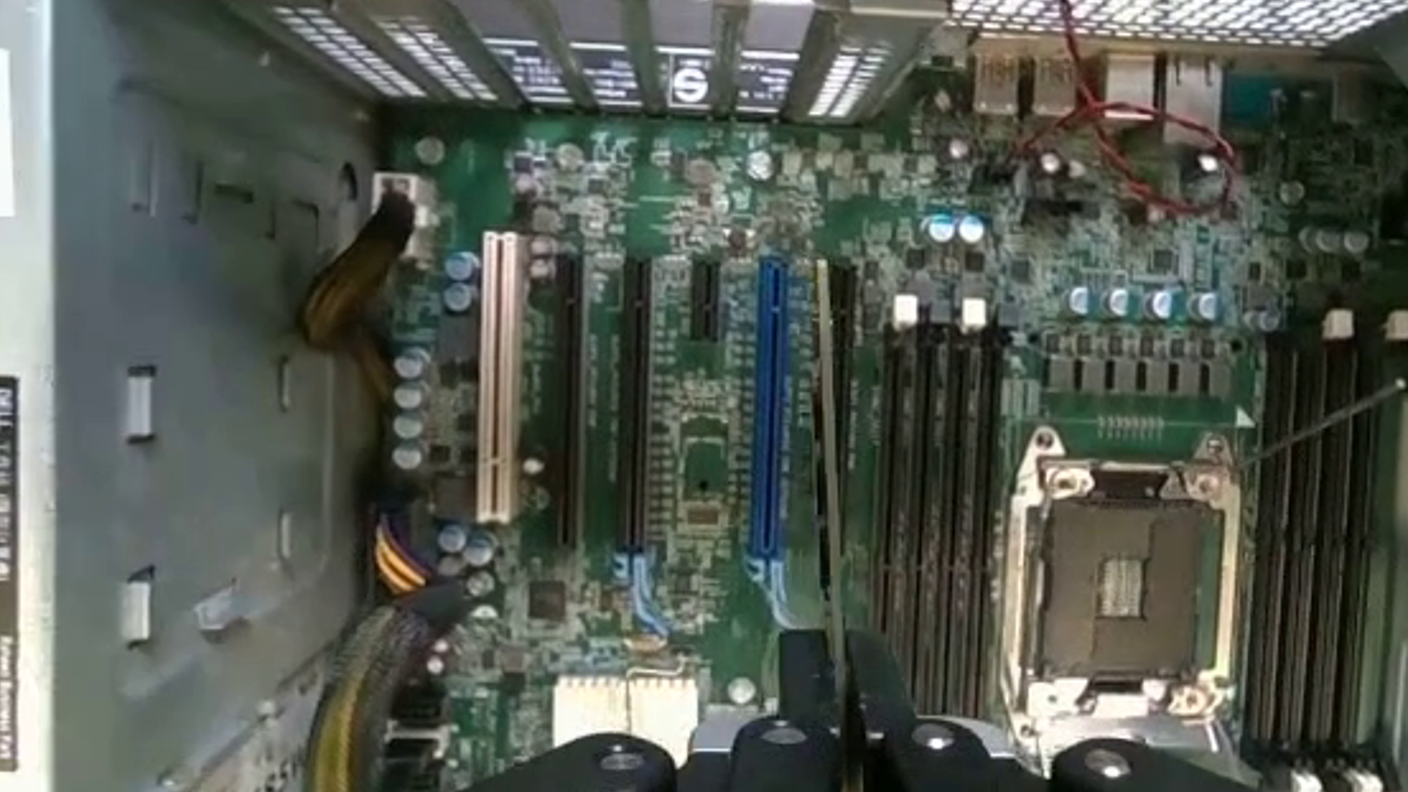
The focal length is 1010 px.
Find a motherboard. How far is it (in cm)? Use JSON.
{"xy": [619, 289], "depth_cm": 31.2}
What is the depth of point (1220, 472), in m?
0.321
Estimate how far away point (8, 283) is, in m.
0.159
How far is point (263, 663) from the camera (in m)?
0.245
